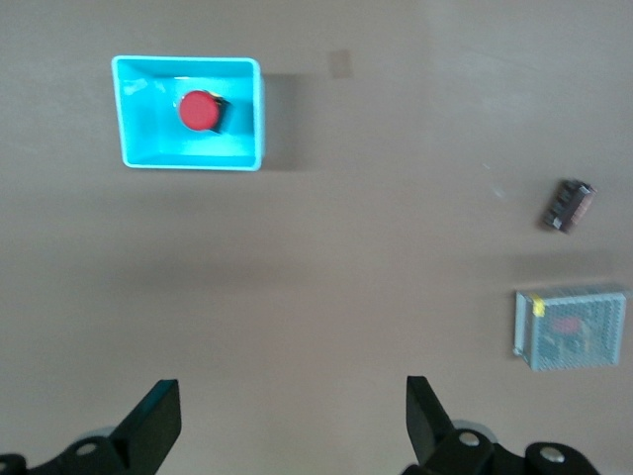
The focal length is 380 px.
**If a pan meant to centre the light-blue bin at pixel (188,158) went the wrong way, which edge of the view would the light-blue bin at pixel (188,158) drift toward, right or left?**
left

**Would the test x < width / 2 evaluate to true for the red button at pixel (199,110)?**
yes

